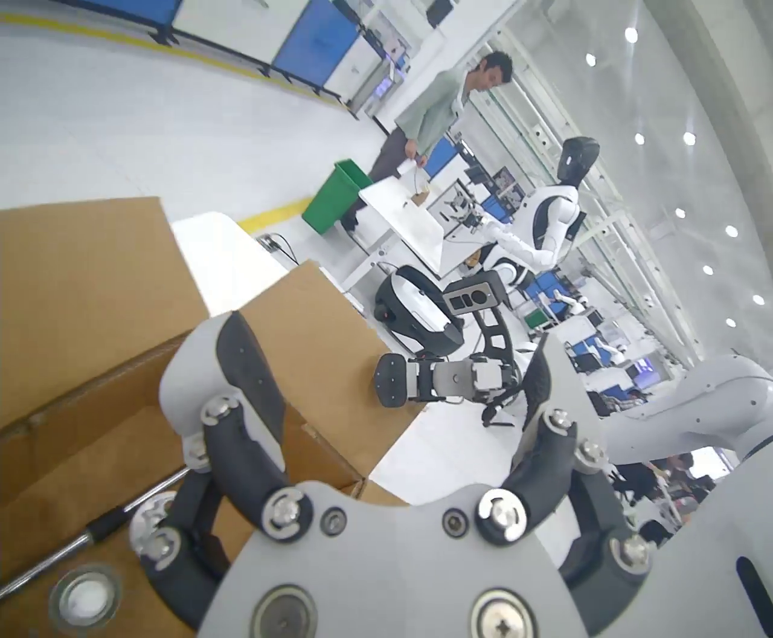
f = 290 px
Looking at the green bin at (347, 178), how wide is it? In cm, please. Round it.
21 centimetres
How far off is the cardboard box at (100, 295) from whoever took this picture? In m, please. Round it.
0.20 metres
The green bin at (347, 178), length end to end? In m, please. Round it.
0.53 metres
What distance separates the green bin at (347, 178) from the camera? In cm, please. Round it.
178 centimetres
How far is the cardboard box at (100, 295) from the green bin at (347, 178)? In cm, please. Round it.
181 centimetres
